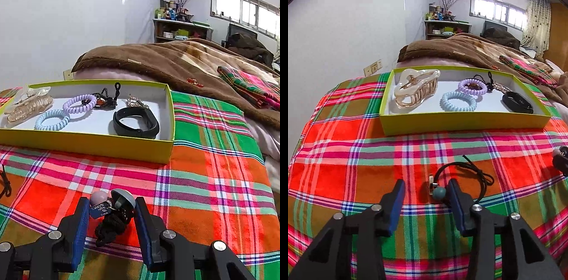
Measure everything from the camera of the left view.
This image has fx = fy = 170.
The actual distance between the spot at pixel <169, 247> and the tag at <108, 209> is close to 5.3 centimetres.
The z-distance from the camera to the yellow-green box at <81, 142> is 17.5 centimetres.
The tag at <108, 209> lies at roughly 10.7 centimetres from the camera.
